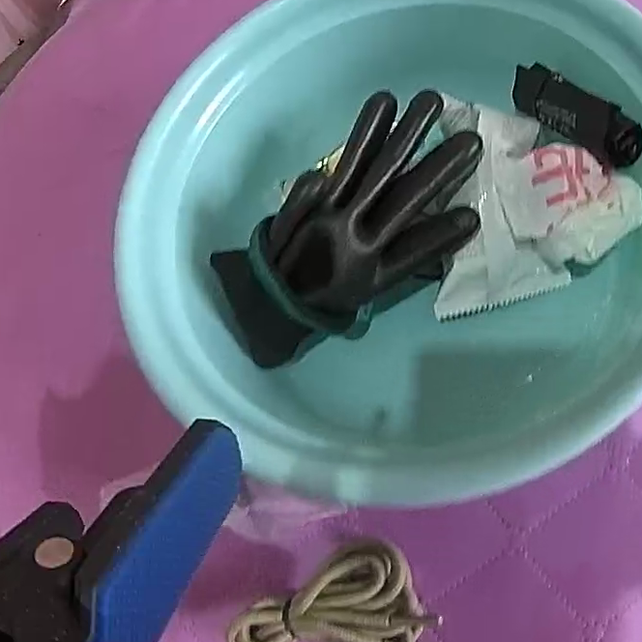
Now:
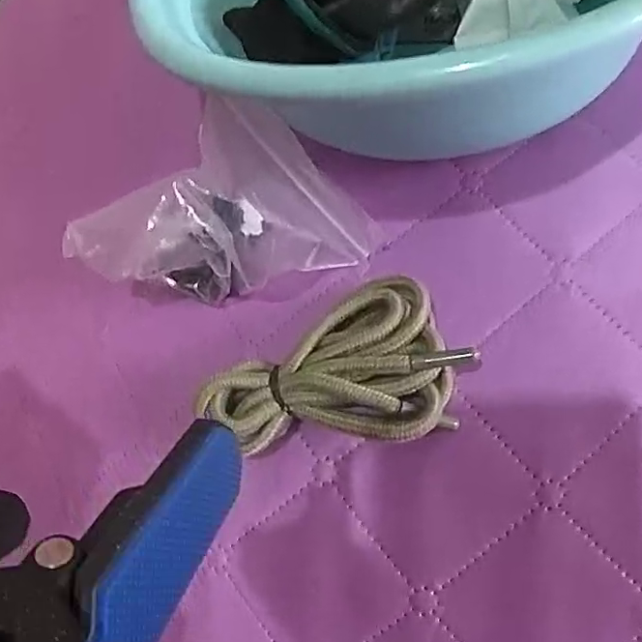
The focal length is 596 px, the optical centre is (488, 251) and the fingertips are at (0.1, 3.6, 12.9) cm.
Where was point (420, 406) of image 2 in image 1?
out of view
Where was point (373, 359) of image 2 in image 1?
[362, 616]
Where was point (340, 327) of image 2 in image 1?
[336, 583]
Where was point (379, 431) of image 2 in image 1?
out of view
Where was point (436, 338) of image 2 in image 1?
[411, 598]
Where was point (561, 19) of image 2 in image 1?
[545, 274]
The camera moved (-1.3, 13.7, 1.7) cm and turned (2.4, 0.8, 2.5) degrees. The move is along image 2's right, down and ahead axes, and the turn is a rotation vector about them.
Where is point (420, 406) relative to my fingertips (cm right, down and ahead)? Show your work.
In image 1: out of view, so can't triangulate
Estimated depth ≈ 20.1 cm
Right of the camera ≈ -2.4 cm
Down from the camera ≈ 5.4 cm
From the fingertips = (right, down, depth) - fingertips = (-2.4, 5.4, 20.1) - (0.1, 3.6, 12.9) = (-2.5, 1.8, 7.2) cm
Between the fingers? no
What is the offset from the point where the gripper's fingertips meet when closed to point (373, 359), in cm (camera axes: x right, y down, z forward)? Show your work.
In image 1: (362, 616)
Lens distortion: too large to triangulate
Estimated depth ≈ 20.0 cm
Right of the camera ≈ -4.0 cm
Down from the camera ≈ 3.7 cm
From the fingertips = (right, down, depth) - fingertips = (-4.0, 3.7, 20.0) - (0.1, 3.6, 12.9) = (-4.1, 0.1, 7.1) cm
Between the fingers? no
